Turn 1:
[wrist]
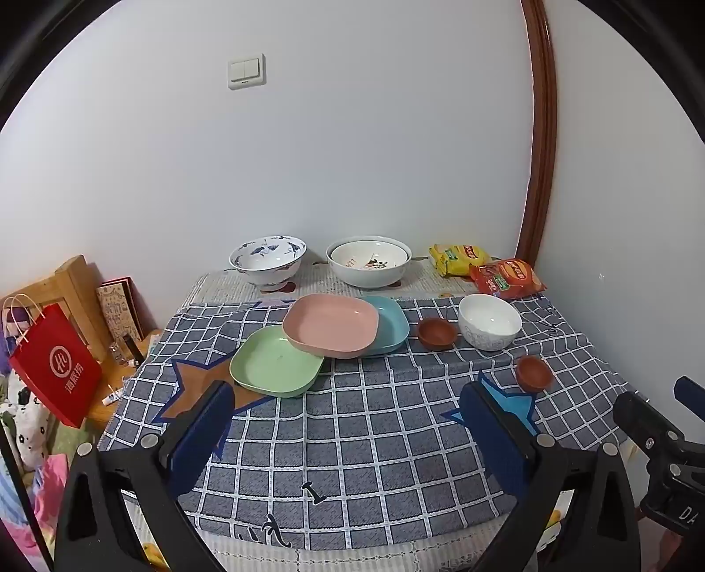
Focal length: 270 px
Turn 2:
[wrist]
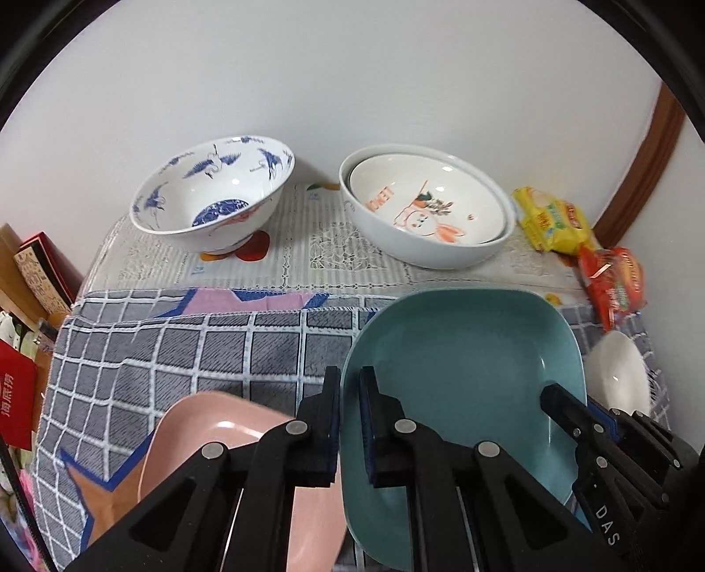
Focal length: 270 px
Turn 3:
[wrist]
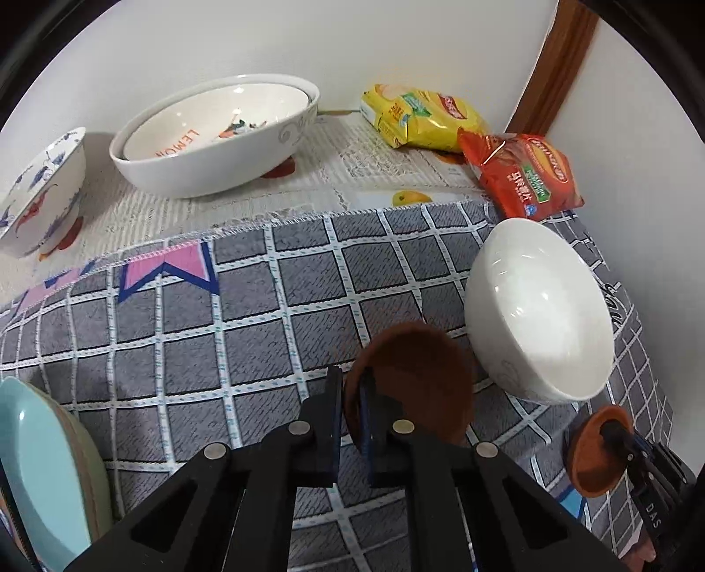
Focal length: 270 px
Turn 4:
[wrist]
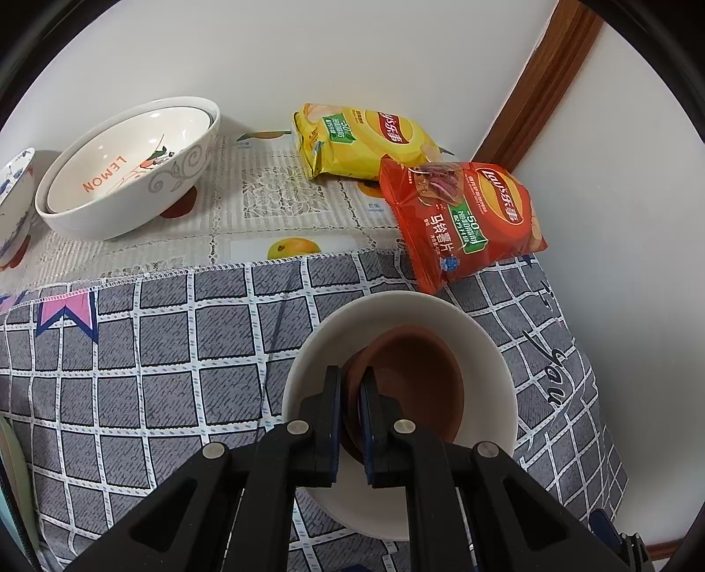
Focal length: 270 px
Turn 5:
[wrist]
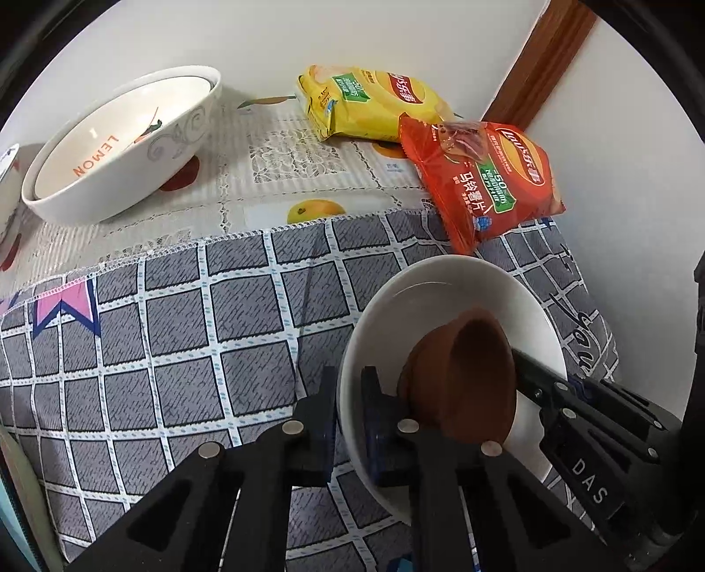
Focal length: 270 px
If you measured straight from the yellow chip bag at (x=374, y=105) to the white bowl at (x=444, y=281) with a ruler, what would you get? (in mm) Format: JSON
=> {"result_mm": 180}
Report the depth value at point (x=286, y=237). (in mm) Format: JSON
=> {"result_mm": 160}
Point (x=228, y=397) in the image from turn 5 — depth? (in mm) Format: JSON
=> {"result_mm": 124}
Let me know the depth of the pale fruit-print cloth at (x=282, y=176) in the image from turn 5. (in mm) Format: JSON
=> {"result_mm": 192}
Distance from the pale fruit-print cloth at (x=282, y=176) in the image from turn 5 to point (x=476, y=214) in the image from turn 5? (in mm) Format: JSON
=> {"result_mm": 148}
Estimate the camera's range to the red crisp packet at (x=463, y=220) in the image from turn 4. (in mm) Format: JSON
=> {"result_mm": 193}
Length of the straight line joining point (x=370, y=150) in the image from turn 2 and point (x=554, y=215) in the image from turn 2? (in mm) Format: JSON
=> {"result_mm": 271}
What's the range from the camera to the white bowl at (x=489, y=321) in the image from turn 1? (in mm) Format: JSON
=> {"result_mm": 465}
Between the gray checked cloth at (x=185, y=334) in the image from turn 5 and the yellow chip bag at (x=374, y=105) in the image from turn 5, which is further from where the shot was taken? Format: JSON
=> {"result": "yellow chip bag"}
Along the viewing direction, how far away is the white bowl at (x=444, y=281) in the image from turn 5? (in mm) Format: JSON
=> {"result_mm": 124}
